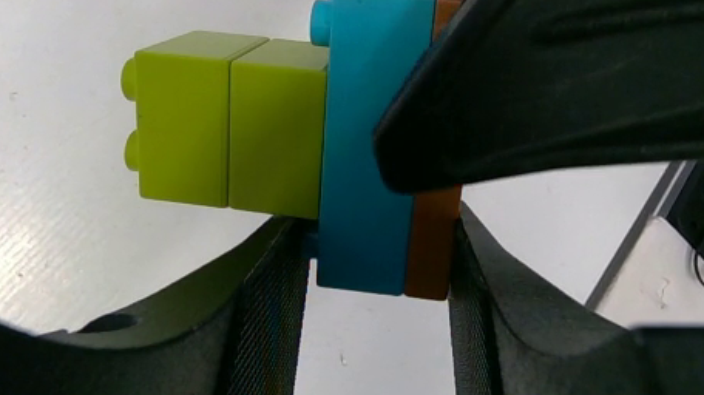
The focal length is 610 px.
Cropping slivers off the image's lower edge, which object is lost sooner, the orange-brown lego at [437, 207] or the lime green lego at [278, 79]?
the orange-brown lego
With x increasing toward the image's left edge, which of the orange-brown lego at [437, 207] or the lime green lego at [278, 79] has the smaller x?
the orange-brown lego
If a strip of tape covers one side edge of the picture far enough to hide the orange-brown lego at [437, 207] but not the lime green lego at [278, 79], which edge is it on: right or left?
right
